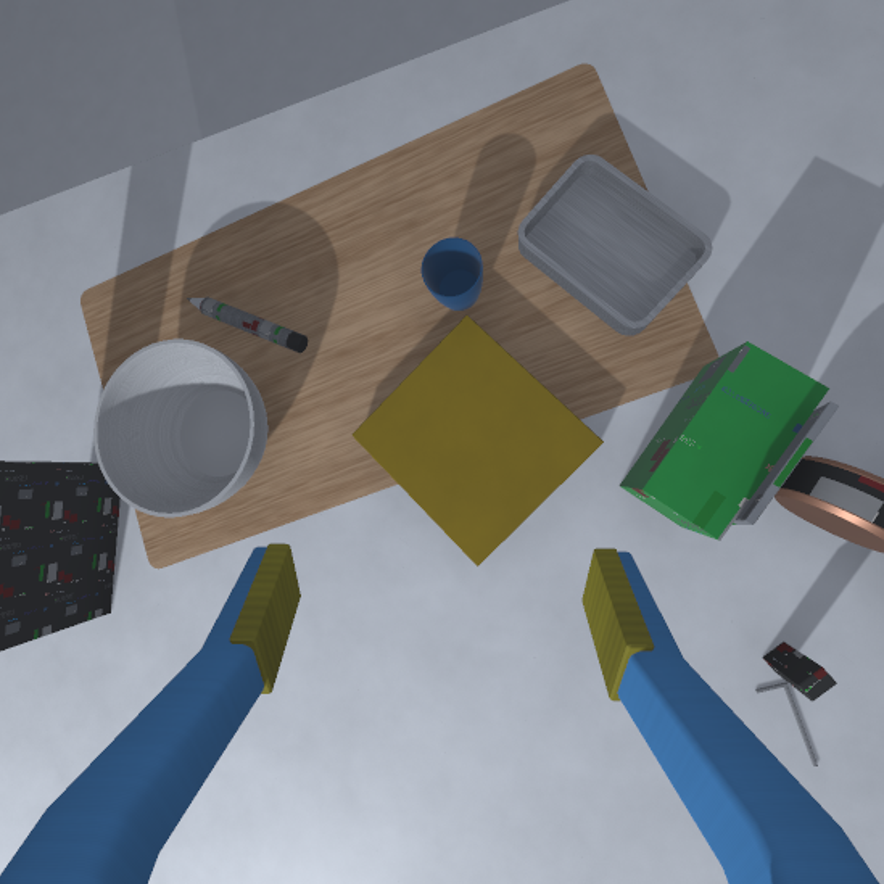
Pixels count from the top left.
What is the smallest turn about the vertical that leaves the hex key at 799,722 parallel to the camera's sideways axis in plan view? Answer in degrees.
72
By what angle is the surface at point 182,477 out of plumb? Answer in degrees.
37
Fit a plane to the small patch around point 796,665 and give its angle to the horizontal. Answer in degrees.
90
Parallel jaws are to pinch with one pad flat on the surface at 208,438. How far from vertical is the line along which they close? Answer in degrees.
0
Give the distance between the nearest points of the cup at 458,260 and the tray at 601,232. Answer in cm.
4.2
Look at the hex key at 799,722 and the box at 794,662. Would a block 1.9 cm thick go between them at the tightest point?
no
